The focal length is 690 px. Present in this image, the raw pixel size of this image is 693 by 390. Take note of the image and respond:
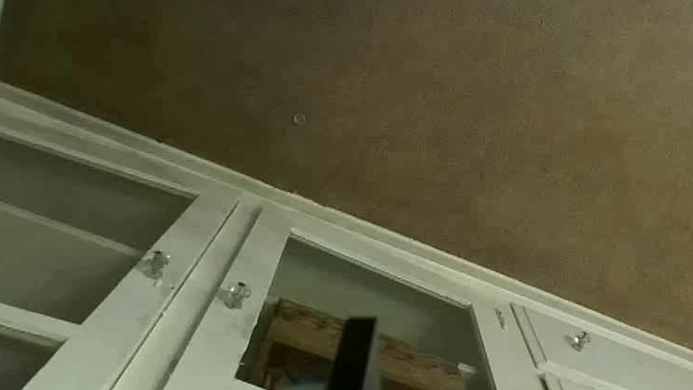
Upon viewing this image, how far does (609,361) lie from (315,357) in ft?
1.925

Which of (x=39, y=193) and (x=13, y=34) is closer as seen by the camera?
(x=39, y=193)

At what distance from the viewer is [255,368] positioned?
0.877 meters

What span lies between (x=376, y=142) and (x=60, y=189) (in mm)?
539

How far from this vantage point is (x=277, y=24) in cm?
127.4

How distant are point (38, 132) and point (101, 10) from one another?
24.1 cm

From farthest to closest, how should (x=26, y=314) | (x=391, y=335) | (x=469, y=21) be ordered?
(x=469, y=21)
(x=391, y=335)
(x=26, y=314)

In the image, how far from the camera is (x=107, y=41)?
132.3cm

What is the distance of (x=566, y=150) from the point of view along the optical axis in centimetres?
129.1

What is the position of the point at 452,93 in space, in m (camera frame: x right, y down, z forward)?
(0.197, -0.187, 1.278)

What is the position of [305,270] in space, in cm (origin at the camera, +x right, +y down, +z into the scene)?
(-6.7, 12.8, 118.1)

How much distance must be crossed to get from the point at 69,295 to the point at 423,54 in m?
0.711

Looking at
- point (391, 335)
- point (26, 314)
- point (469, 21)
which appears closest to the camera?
point (26, 314)

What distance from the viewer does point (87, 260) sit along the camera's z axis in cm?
100.8

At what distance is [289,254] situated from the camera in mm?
1206

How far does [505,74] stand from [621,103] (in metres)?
0.226

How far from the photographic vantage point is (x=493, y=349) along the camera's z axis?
1.085m

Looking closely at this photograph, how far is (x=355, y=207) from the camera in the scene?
1.364 meters

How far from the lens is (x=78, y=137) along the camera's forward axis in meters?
1.321

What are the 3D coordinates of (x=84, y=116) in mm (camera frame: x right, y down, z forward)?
(-470, -140, 1350)

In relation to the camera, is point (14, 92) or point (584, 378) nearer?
point (584, 378)

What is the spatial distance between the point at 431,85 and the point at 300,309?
1.701 ft
